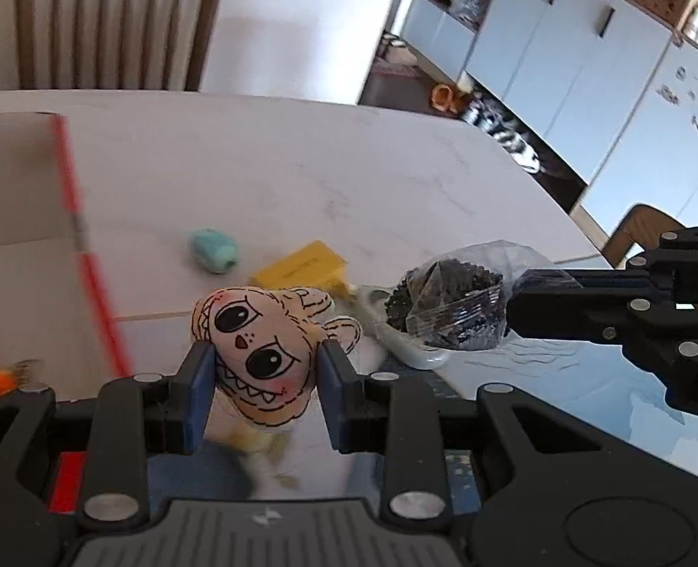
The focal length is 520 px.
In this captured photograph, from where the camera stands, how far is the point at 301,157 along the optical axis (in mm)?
515

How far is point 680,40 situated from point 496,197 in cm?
171.8

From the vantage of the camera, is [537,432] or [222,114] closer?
[537,432]

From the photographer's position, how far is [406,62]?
286.3 cm

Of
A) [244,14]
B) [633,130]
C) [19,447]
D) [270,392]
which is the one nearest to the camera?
[19,447]

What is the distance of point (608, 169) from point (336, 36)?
1375 mm

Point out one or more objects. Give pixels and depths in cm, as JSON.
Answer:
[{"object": "teal toy", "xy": [213, 250], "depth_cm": 36.4}, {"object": "cartoon-face pouch", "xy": [264, 350], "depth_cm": 15.3}, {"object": "red box", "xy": [93, 266], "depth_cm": 21.2}, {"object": "yellow box", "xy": [306, 268], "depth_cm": 36.7}]

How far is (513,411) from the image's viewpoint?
9.5cm

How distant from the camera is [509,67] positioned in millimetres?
2368

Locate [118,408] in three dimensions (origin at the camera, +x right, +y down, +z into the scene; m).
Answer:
(-0.040, 0.023, 0.086)

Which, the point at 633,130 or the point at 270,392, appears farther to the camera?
the point at 633,130

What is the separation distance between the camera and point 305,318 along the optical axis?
6.57 inches

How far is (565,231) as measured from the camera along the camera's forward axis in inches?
23.58

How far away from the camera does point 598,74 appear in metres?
1.947

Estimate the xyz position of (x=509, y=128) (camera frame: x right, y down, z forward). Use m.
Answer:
(0.839, -0.762, 2.506)

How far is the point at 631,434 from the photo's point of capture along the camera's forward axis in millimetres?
405

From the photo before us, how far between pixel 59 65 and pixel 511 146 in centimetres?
204.1

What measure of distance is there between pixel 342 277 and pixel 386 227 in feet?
0.352
